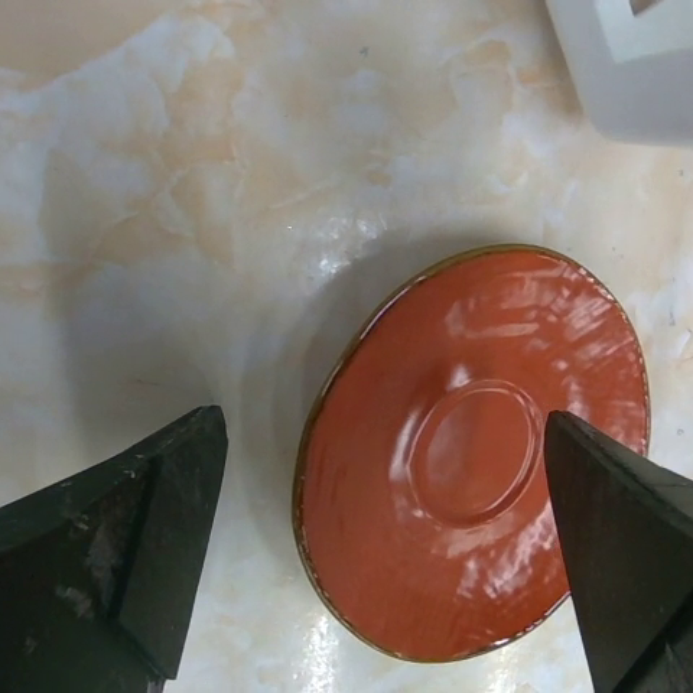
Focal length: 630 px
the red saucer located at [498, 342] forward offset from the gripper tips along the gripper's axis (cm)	3
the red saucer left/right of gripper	right
